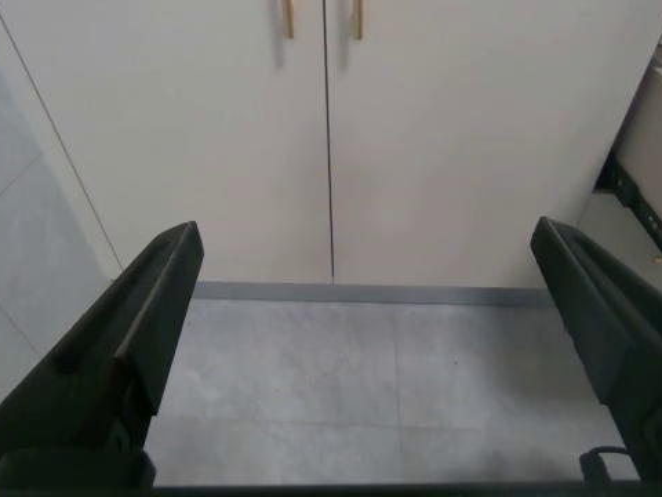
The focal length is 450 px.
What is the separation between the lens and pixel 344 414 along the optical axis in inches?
31.27

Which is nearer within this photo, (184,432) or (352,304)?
(184,432)

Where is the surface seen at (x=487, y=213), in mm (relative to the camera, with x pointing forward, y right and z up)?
(734, 259, 58)

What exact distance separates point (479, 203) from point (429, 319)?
1.045 feet

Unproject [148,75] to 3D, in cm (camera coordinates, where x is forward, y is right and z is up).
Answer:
(58.8, -24.2, 22.9)

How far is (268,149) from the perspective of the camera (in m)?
0.662

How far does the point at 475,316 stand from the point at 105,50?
80.8 centimetres

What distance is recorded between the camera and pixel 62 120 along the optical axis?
641 millimetres

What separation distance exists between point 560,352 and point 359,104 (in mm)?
640

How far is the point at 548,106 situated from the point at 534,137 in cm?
4.7

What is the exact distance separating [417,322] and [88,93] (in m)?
0.715

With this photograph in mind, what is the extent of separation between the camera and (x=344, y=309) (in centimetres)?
97.1

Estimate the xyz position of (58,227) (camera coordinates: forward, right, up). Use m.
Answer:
(0.723, -0.445, 0.035)

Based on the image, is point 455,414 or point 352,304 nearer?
point 455,414

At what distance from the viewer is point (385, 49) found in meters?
0.553

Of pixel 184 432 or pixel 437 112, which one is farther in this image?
pixel 184 432

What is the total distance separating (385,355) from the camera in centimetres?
88.4

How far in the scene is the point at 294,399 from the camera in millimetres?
821

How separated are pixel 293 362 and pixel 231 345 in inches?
5.40

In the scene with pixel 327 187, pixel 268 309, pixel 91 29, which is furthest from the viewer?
pixel 268 309

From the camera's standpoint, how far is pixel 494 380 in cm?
83.2

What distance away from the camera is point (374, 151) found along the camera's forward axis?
0.657m

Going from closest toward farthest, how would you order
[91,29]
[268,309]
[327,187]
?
[91,29] < [327,187] < [268,309]
